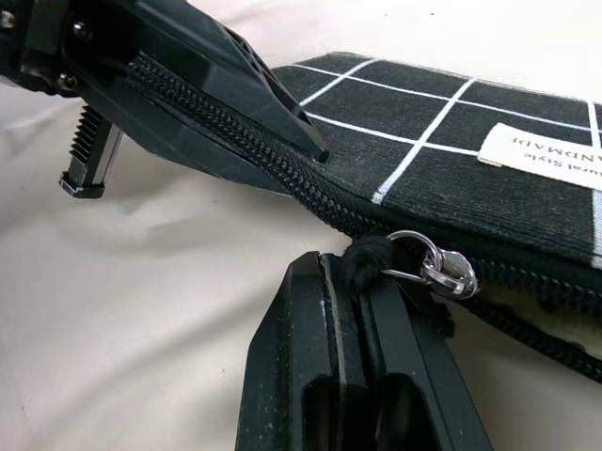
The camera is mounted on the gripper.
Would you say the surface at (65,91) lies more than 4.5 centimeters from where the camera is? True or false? true
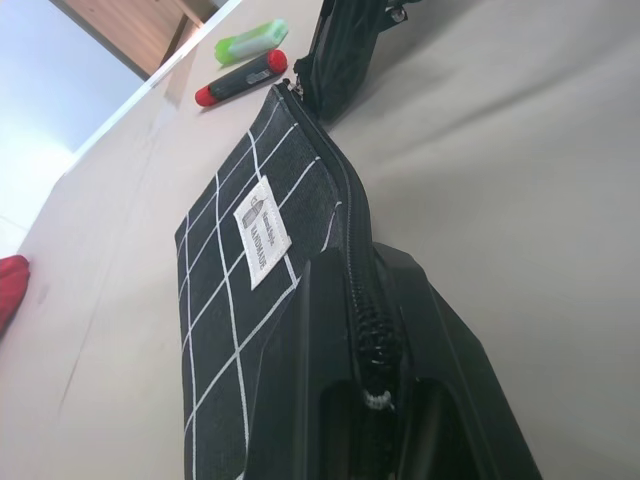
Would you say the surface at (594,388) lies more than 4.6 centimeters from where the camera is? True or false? true
